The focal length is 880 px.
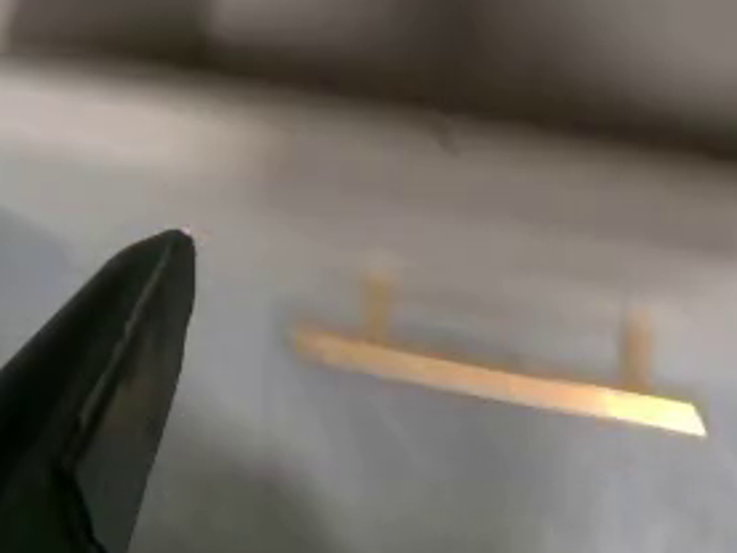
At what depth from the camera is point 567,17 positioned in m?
0.377

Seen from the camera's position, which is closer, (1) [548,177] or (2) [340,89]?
(1) [548,177]

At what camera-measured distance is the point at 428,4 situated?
39.0 centimetres

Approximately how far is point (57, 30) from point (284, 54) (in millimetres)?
119

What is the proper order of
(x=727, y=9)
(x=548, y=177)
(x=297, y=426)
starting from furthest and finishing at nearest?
(x=297, y=426) > (x=727, y=9) > (x=548, y=177)

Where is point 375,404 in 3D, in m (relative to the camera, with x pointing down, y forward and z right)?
(0.107, 0.735, 0.007)

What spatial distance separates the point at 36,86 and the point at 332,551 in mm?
540

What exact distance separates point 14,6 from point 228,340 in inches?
19.83

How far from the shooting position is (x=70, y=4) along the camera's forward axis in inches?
12.23

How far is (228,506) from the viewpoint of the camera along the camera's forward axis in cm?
73.4

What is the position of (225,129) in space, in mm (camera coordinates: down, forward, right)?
(-40, 243, -38)

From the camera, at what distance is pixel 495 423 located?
717 millimetres

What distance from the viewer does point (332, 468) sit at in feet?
2.384

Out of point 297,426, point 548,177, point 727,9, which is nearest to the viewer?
point 548,177

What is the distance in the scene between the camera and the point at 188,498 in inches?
29.20

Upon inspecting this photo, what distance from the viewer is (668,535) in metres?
0.676

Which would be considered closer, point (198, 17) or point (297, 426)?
point (198, 17)

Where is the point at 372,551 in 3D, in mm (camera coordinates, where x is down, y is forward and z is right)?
(222, 708, 5)

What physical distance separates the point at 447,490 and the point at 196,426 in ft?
0.717

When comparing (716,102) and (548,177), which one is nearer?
(548,177)

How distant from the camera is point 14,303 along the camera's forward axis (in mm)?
813

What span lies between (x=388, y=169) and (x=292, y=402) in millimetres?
530

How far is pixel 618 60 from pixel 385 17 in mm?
106
